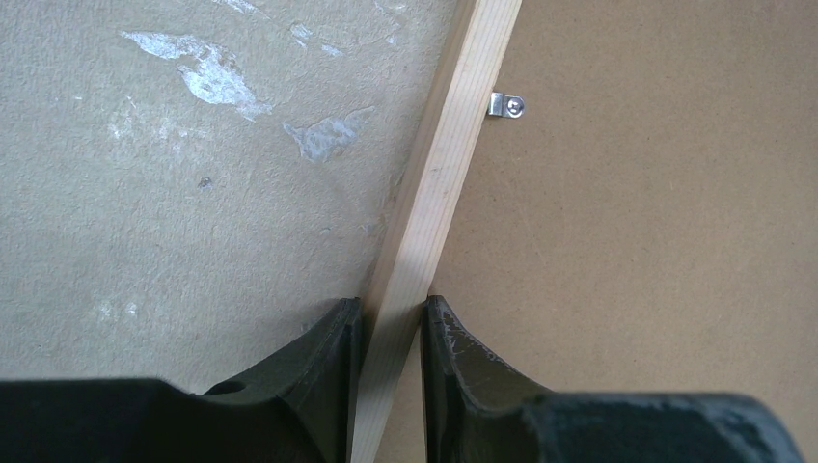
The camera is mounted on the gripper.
left or right of the gripper, the small metal clip? right
Depth of the small metal clip from the viewer? 15.2 cm
